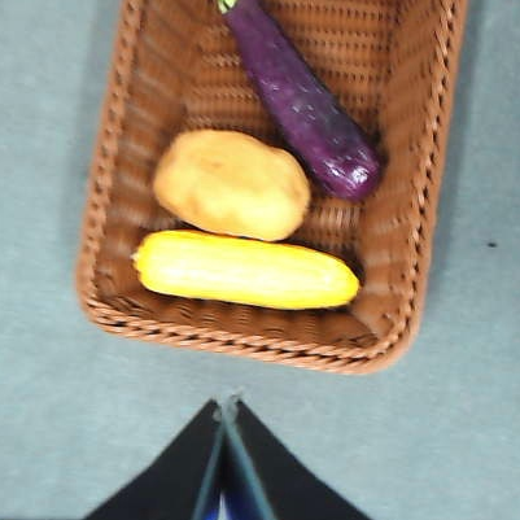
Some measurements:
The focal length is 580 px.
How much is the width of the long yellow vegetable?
1.4 inches.
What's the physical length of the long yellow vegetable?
5.2 inches.
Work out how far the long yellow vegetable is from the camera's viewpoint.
13.1 inches.
